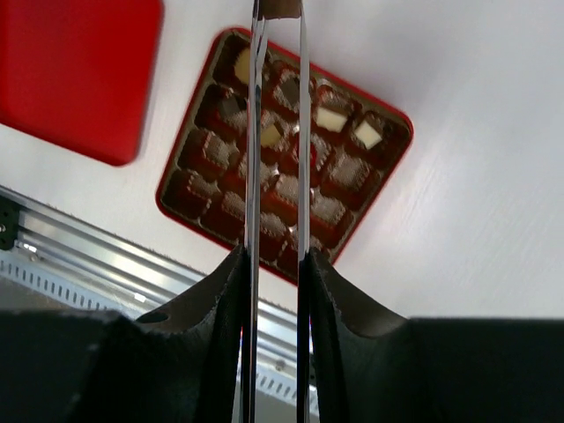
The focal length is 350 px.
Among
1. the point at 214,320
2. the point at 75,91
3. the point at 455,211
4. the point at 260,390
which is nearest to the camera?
the point at 214,320

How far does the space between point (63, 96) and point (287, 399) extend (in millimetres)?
453

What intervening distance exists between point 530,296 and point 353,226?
0.215 metres

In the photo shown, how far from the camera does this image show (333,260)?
1.058ft

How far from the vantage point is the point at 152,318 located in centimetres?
7.1

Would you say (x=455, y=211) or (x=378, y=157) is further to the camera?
(x=455, y=211)

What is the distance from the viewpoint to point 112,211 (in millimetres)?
410

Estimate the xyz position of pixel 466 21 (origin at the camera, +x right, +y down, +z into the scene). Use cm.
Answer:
(15.6, -16.2, 29.1)

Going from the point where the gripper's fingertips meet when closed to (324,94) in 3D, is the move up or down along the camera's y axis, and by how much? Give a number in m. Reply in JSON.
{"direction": "up", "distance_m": 0.119}

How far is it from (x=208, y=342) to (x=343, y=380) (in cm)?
2.5

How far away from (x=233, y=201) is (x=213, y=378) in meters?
0.302

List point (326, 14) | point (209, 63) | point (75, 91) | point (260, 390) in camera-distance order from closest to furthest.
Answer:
point (209, 63) → point (326, 14) → point (75, 91) → point (260, 390)

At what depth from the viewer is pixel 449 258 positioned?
1.172ft

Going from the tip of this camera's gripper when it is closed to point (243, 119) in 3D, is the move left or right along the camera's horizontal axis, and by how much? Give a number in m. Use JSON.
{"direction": "left", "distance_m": 0.035}

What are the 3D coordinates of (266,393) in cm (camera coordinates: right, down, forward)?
(-2.2, 24.0, 45.2)

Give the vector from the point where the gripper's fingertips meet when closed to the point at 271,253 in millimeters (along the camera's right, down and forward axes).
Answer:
(-9, 24, 196)

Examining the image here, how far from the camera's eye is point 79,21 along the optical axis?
34.6cm

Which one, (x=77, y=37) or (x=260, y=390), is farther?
(x=260, y=390)

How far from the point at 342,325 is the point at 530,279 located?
37.5 cm

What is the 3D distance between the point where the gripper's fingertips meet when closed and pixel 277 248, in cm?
20.3

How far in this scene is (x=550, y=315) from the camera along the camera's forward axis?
0.357 m

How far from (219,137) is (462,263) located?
27.8 cm

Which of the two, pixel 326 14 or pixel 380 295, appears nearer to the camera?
pixel 326 14

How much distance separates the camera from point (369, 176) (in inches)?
12.59

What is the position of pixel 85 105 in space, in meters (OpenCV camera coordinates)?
(-0.215, -0.115, 0.373)

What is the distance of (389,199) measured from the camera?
1.145 ft

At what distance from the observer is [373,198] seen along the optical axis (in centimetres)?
29.9
